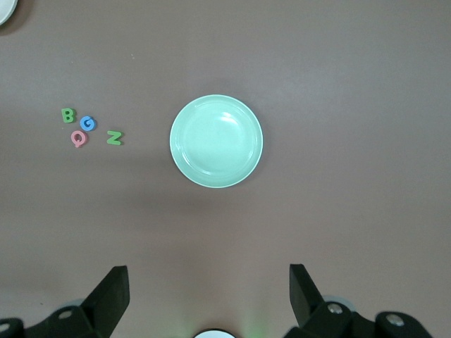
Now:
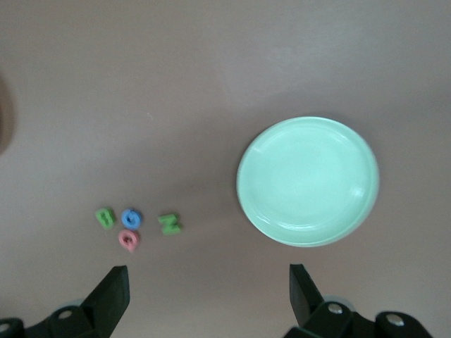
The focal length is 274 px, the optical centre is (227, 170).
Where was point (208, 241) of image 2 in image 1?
[137, 161]
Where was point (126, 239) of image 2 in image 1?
[77, 136]
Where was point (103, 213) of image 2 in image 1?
[68, 111]
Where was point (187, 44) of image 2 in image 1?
[176, 20]
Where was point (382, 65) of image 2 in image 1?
[289, 87]
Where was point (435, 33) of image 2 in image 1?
[322, 81]
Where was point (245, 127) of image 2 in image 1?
[193, 90]
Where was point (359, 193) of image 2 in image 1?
[248, 162]
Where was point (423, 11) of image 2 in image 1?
[319, 65]
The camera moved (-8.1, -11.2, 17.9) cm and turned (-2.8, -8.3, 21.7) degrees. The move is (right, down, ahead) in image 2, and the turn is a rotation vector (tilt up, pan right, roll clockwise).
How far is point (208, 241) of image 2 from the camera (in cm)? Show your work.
Match in image 1: (137, 161)
Lens distortion: small
Without the rotation = (137, 161) rotated by (2.8, 8.3, -21.7) degrees = (179, 174)
Parallax in y = 174 - 241 = -67 px
Pixels from centre = 174 - 170 = 4 px
Depth = (focal length * move down - pixels from centre * move ahead) / parallax = (274 * (-11.2) - 4 * 17.9) / (-67) = (-3068.8 - 71.6) / (-67) = -3140.4 / (-67) = 46.9 cm
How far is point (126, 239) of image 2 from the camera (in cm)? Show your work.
Match in image 1: (77, 136)
Lens distortion: small
Without the rotation = (77, 136) rotated by (2.8, 8.3, -21.7) degrees = (120, 173)
Parallax in y = 173 - 239 = -66 px
Pixels from centre = 173 - 170 = 3 px
Depth = (focal length * move down - pixels from centre * move ahead) / parallax = (274 * (-11.2) - 3 * 17.9) / (-66) = (-3068.8 - 53.7) / (-66) = -3122.5 / (-66) = 47.3 cm
